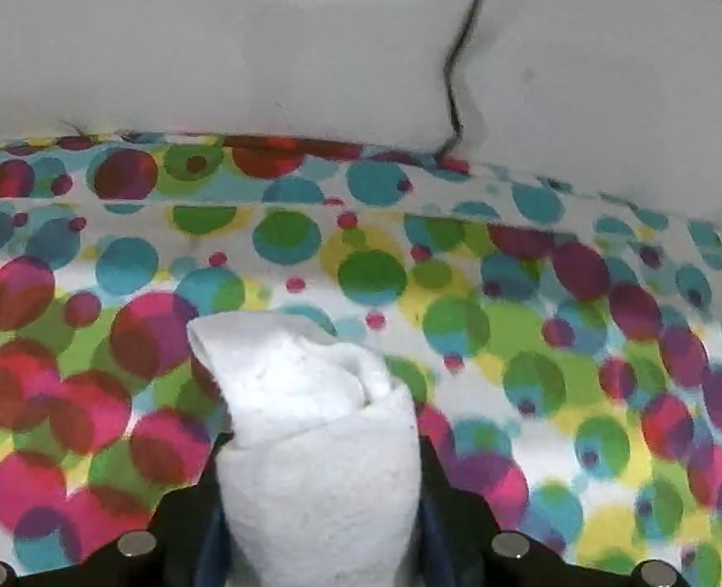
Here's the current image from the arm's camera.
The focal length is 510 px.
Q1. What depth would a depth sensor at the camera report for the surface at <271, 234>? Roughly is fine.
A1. roughly 18 cm

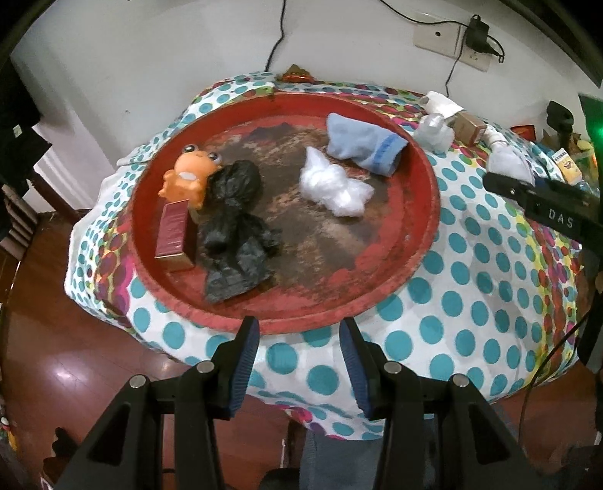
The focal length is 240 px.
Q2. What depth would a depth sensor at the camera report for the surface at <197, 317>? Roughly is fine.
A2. roughly 14 cm

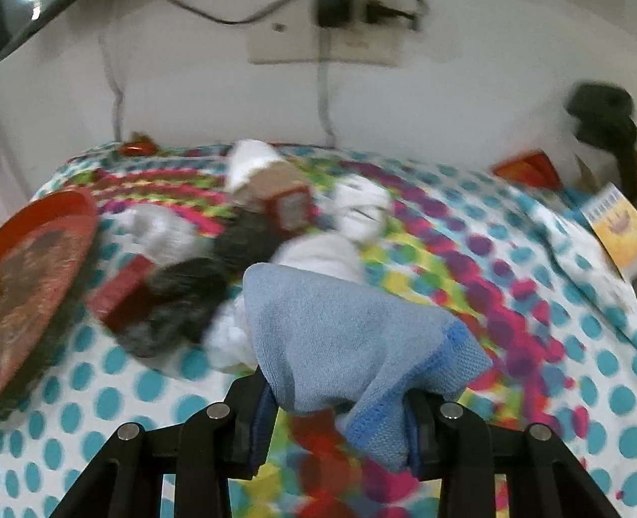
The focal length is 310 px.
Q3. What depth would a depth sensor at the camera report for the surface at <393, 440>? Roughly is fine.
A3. roughly 8 cm

